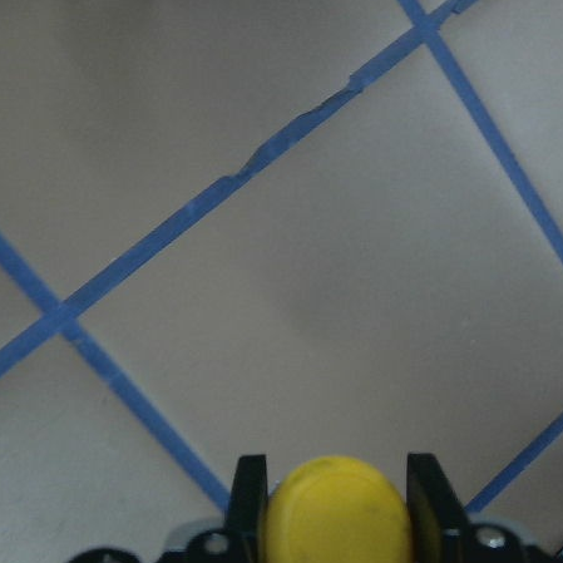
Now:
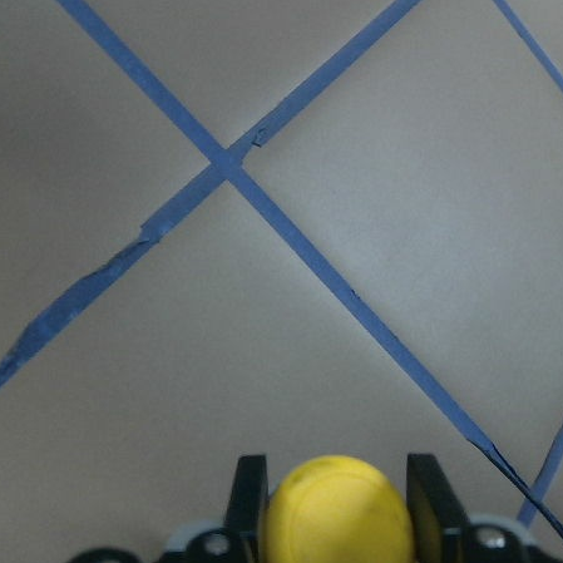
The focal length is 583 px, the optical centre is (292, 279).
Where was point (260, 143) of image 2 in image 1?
[458, 11]
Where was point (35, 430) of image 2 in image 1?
[258, 224]
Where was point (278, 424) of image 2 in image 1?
[429, 253]
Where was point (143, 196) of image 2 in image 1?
[354, 51]
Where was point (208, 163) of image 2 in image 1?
[411, 26]
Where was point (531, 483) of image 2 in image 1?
out of view
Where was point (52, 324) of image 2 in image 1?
[276, 148]
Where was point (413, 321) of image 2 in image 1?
[560, 190]
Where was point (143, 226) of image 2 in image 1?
[351, 77]
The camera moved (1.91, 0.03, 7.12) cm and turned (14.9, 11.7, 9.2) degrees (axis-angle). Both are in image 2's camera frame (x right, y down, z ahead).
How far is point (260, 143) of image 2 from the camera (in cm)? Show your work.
Match in image 1: (458, 11)
Lens distortion: small
Without the rotation = (458, 11) rotated by (-14.9, -11.7, -9.2) degrees = (298, 172)
Shift in x = 298 - 260 = 38 px
Pixels from centre = 298 - 292 = 6 px
Depth = (focal length * move right - pixels from centre * move ahead) / shift = (583 * 1.91 - 6 * 7.12) / 38 = (1113.53 - 42.72) / 38 = 1070.81 / 38 = 28.2 cm
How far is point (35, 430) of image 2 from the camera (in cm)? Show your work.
Match in image 1: (258, 224)
Lens distortion: small
Without the rotation = (258, 224) rotated by (-14.9, -11.7, -9.2) degrees = (138, 394)
Shift in x = 138 - 35 = 103 px
Pixels from centre = 138 - 292 = -154 px
Depth = (focal length * move right - pixels from centre * move ahead) / shift = (583 * 1.91 - (-154) * 7.12) / 103 = (1113.53 - (-1096.48)) / 103 = 2210.01 / 103 = 21.5 cm
